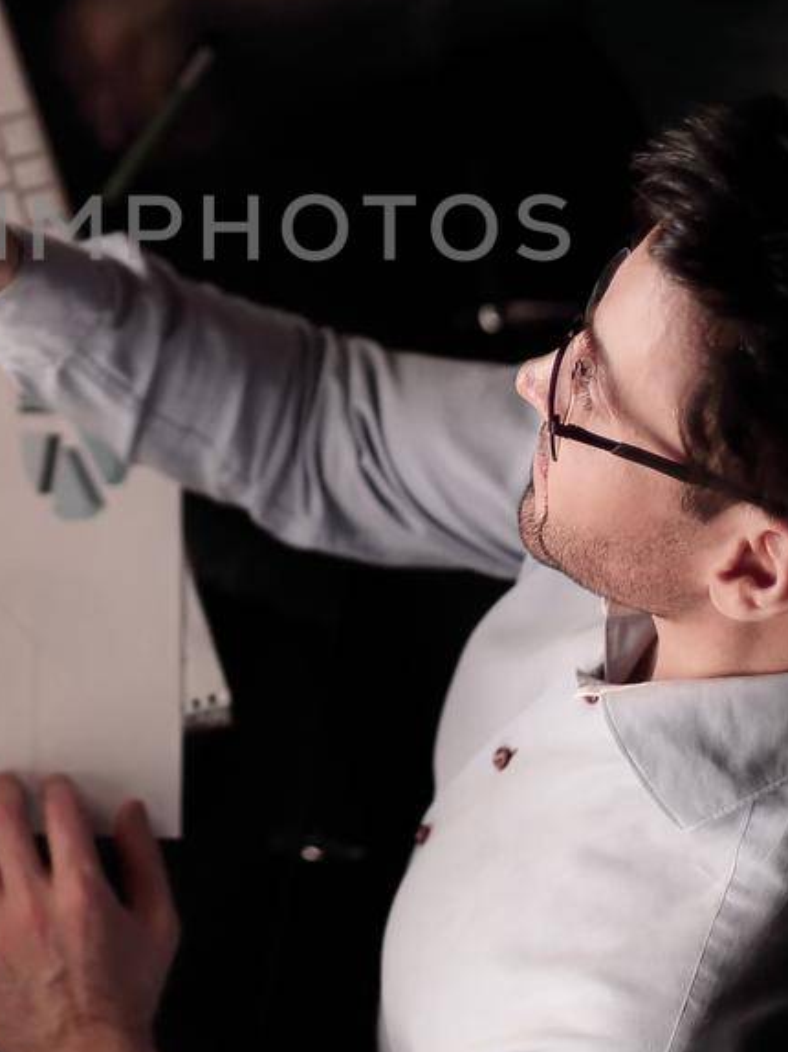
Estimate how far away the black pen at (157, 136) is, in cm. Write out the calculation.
Edges: (212, 49), (104, 207)
Actual size across the line of sight ≈ 12.5 cm
Size in pixels = √((212 - 104)² + (207 - 49)²) = 191 px
Focal length ≈ 2080 px
Distance from the camera = focal length × actual size / size in pixels = 2080 × 12.5 / 191 = 136.1 cm
